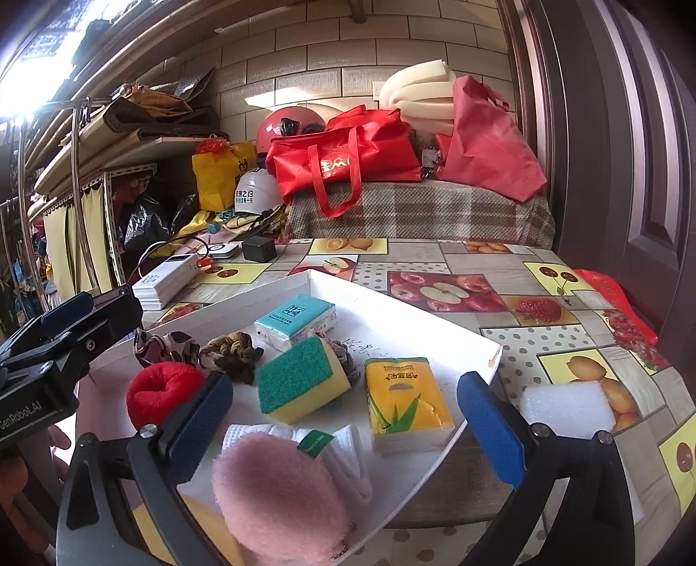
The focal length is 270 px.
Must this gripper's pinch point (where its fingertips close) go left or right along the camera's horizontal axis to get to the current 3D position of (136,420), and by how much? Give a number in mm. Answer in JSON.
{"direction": "left", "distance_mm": 142}

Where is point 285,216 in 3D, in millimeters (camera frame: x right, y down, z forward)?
(-186, -247, 800)

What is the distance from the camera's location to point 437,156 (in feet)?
2.32

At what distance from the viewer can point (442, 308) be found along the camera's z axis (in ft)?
1.05

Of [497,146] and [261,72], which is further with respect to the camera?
[261,72]

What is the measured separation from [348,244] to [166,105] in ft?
2.91

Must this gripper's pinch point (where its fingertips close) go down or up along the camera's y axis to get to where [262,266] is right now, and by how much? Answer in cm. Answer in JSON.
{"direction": "up", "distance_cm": 9.1}

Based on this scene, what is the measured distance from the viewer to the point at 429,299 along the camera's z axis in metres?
0.34

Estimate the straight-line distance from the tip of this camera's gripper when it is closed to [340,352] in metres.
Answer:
0.08

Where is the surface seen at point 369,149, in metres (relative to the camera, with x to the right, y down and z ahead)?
(0.060, -0.355, 0.584)

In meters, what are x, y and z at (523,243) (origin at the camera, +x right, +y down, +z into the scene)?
(0.459, -0.134, 0.569)

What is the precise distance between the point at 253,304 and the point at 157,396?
0.17 metres

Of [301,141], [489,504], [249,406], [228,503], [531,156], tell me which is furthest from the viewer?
[301,141]

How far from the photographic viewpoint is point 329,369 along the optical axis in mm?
170

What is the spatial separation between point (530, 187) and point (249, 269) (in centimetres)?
65.9

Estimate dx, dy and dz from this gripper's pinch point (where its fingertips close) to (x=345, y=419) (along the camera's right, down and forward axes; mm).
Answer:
(-1, 53, 52)

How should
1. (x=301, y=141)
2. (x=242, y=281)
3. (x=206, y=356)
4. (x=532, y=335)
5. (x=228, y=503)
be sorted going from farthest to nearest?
(x=301, y=141), (x=242, y=281), (x=532, y=335), (x=206, y=356), (x=228, y=503)

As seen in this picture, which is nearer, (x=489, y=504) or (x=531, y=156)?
(x=489, y=504)

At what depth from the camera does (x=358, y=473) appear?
0.11 m

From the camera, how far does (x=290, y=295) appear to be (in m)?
0.33

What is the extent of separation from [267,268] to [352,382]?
32.3cm

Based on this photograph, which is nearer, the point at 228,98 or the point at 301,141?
the point at 301,141

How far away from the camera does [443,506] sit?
0.383 feet

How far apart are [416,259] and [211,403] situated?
444 mm

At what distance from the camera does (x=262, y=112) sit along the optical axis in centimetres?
88.1

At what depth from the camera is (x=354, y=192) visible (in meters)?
0.60

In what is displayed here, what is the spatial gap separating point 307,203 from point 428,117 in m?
0.43
